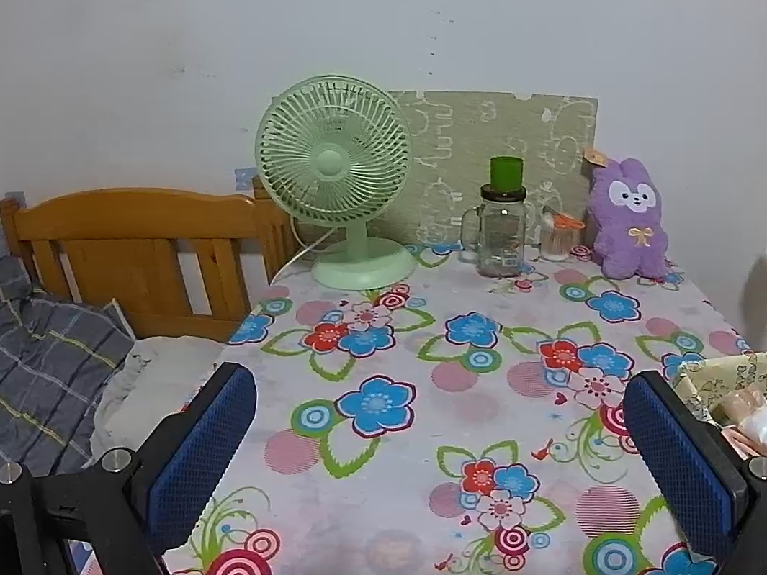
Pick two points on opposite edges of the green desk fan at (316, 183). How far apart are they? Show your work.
Actual size ≈ 19.9 cm
Endpoints: (265, 185), (405, 180)
Apparent size = sqrt((405 - 265)^2 + (185 - 180)^2) = 140 px
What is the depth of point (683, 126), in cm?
74.3
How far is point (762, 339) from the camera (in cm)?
92.0
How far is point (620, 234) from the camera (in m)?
0.69
